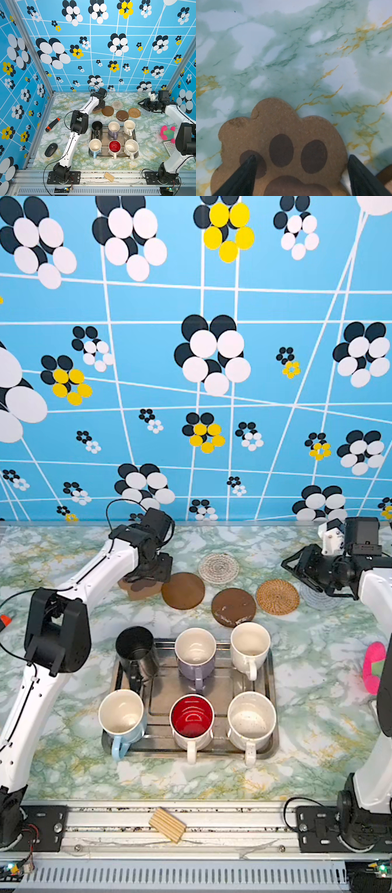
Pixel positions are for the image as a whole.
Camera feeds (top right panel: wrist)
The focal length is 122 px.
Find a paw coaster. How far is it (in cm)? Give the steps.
Location: (279, 141)
Endpoints: (221, 153), (346, 153)
Size in pixels = 346 - 221 = 125 px
Actual size ~ 10.3 cm
Depth = focal length * actual size / size in pixels = 122 * 10.3 / 125 = 10.1 cm
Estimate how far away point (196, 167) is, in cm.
11.3
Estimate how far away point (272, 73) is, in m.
0.106
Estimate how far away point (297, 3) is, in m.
0.103
